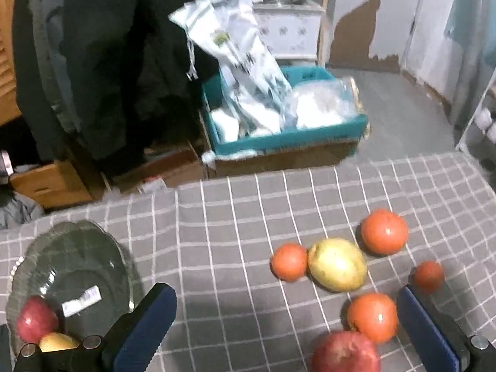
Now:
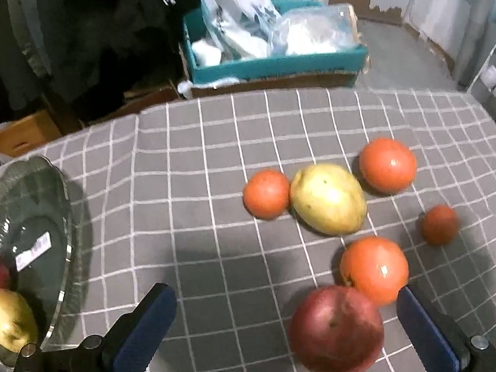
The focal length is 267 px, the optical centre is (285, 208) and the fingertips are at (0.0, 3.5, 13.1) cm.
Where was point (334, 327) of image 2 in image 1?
[343, 359]
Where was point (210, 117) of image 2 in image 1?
[238, 194]
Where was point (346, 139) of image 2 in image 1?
[351, 211]
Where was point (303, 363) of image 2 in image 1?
out of view
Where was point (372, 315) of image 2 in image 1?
[372, 350]
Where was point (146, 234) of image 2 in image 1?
[194, 294]
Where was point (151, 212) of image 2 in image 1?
[197, 277]
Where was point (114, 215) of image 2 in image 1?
[164, 277]
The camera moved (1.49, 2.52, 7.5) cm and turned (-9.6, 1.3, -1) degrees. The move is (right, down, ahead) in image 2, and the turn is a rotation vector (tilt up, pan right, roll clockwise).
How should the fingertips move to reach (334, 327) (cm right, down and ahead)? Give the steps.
In image 1: (343, 359)
Lens distortion: too large to triangulate
Estimated depth ~ 16.9 cm
Right of the camera ~ 3.4 cm
Down from the camera ~ 8.2 cm
Offset = (right, down, depth) - fingertips = (3.4, 8.2, 16.9) - (0.0, 3.5, 13.1) = (3.4, 4.7, 3.8) cm
Is that point where the fingertips would close? no
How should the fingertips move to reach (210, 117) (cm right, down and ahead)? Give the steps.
In image 1: (238, 194)
Lens distortion: too large to triangulate
Estimated depth ~ 29.8 cm
Right of the camera ~ -9.0 cm
Down from the camera ~ -10.8 cm
Offset = (right, down, depth) - fingertips = (-9.0, -10.8, 29.8) - (0.0, 3.5, 13.1) = (-9.0, -14.3, 16.7) cm
Is that point where the fingertips would close? no
